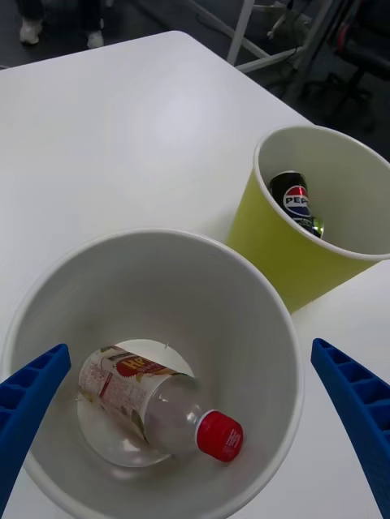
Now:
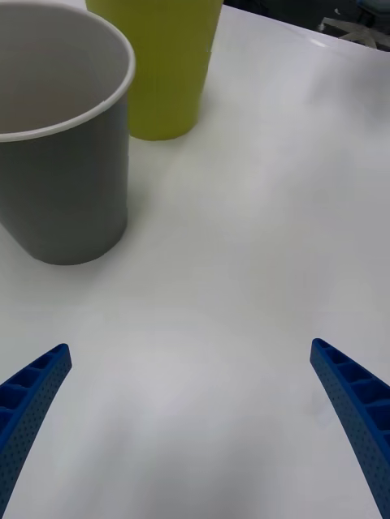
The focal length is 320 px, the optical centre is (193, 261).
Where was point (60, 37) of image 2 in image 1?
[216, 273]
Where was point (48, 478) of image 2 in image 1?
out of view
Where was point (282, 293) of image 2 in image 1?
out of view
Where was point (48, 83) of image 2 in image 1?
[179, 292]
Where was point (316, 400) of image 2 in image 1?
out of view
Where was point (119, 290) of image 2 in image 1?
out of view
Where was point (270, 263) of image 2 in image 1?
out of view
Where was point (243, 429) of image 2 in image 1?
out of view
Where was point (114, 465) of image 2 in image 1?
out of view
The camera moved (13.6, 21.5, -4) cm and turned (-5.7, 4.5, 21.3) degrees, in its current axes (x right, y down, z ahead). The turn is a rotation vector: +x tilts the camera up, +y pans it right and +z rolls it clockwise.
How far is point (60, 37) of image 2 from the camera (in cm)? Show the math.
Same point in image 1: (216, 273)
Lens distortion: small
Without the rotation = (216, 273) rotated by (5.7, -4.5, -21.3) degrees = (188, 237)
Disparity in y = 237 − 37 = 200 px
Pixels from centre = 237 − 261 = -24 px
Depth = (focal length × move down − pixels from centre × move ahead) ÷ disparity = (320 × 21.5 − (-24) × (-4)) ÷ 200 = (6880 − 96) ÷ 200 = 6784 ÷ 200 = 33.9 cm
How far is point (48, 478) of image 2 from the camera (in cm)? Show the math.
Same point in image 1: out of view, so can't triangulate
Depth by eye ≈ 31.1 cm
